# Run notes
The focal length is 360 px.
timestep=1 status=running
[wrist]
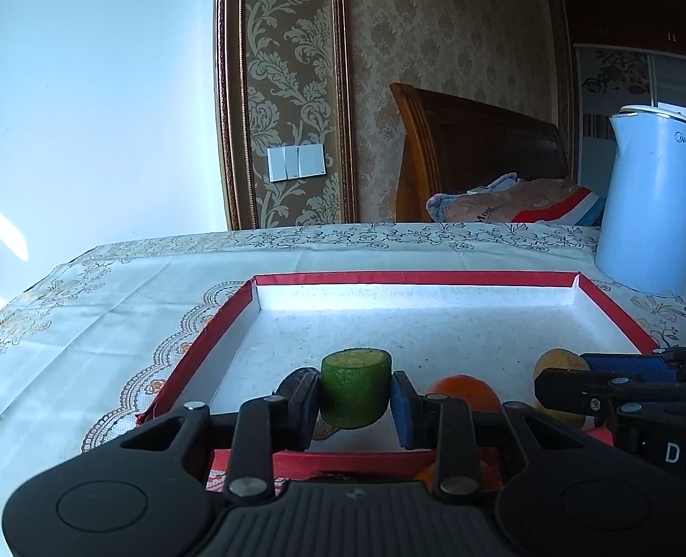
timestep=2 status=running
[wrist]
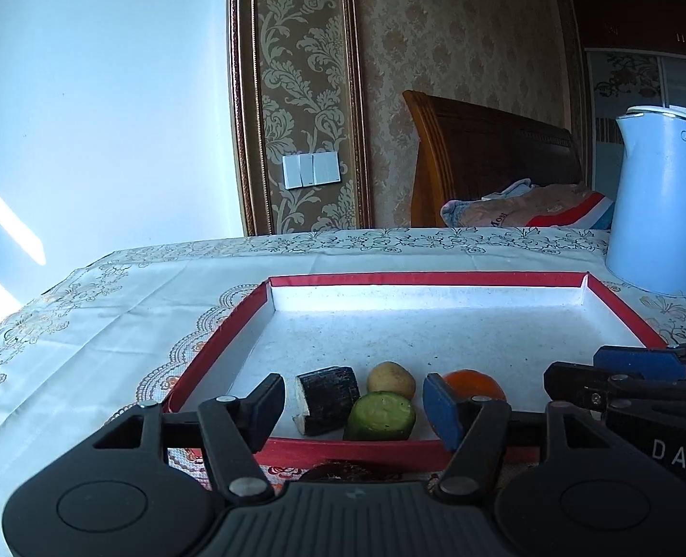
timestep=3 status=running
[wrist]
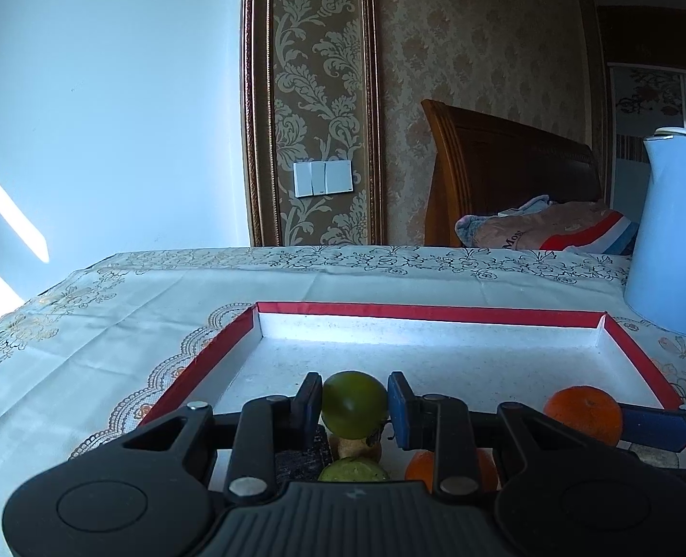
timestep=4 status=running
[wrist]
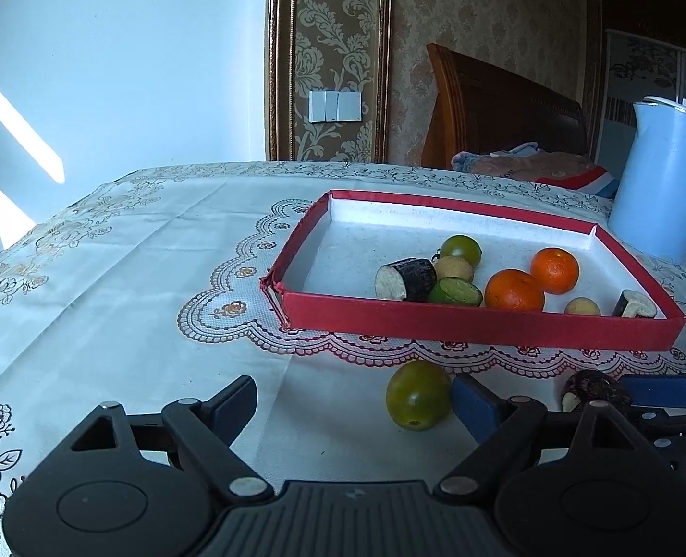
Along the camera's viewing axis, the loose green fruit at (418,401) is 6 in out.
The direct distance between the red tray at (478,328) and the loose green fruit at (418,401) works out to 3 in.
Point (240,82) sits 31 in from the camera.
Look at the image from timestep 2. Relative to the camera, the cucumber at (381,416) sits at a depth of 7 in.
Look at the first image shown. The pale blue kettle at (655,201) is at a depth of 12 in.
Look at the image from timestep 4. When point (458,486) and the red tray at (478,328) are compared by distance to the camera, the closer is point (458,486).
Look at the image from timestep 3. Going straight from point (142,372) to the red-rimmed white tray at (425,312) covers 10 in.
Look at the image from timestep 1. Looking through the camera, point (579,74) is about 99 in away.
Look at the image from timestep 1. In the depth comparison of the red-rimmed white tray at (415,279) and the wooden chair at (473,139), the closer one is the red-rimmed white tray.
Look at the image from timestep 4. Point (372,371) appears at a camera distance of 8 in.
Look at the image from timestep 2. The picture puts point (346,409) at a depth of 7 in.
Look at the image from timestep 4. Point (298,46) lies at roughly 31 in from the camera.
